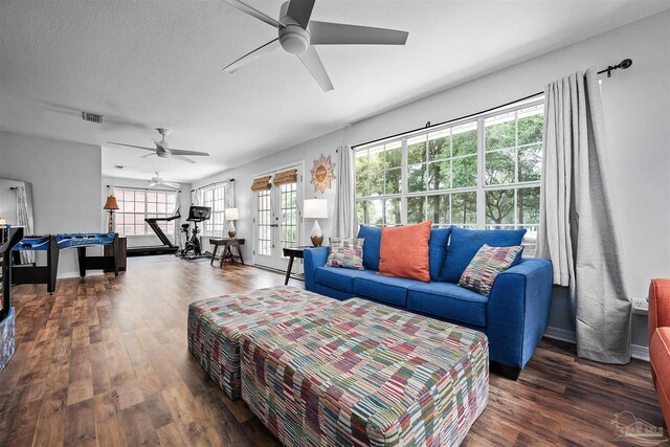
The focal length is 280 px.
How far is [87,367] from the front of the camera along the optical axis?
5.78 feet

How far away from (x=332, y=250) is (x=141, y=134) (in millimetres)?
3794

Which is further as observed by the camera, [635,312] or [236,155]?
[236,155]

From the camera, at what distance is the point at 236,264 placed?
647 centimetres

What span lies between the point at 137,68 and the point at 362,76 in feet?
7.05

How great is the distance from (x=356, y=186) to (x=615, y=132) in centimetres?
268

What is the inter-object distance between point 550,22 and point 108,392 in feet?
12.3

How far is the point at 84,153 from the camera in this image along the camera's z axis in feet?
16.3

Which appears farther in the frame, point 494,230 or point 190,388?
point 494,230

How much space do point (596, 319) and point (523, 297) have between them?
85 cm

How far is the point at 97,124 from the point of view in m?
4.03

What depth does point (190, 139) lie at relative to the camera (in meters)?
4.81

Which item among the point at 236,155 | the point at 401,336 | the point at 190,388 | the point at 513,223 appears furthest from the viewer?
the point at 236,155

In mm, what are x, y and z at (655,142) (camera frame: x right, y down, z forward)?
(2248, -565, 1945)

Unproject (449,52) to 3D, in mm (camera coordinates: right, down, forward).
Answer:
(990, -1473, 2396)

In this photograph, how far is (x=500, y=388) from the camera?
1.60 metres

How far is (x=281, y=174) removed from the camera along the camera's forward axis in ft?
18.0

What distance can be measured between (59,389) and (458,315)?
240cm

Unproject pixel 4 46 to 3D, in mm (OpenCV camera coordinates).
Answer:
(-2668, -1429, 2242)

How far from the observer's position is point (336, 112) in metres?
3.72

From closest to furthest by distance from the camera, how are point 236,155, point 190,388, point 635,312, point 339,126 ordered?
point 190,388
point 635,312
point 339,126
point 236,155

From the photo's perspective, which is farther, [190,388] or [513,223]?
[513,223]

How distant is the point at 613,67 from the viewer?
6.77 ft
